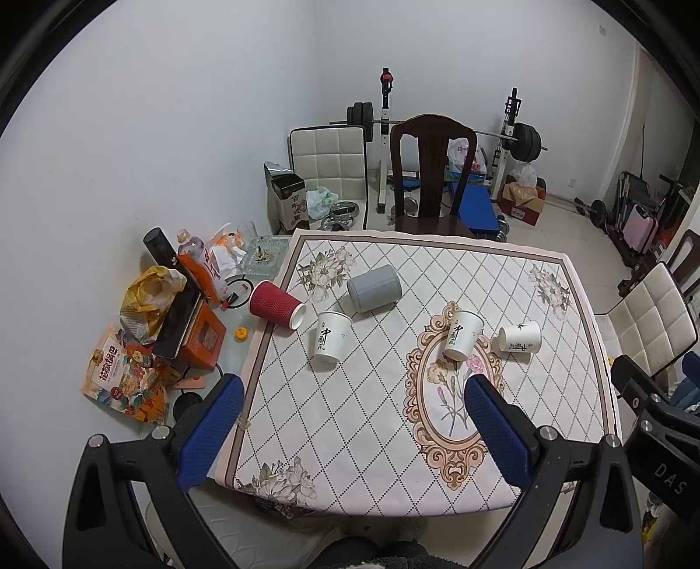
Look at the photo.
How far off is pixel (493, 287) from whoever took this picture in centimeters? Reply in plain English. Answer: Its depth is about 63.4 cm.
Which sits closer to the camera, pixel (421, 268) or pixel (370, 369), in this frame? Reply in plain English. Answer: That would be pixel (370, 369).
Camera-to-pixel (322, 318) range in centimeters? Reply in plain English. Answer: It's roughly 53.8 cm from the lens.
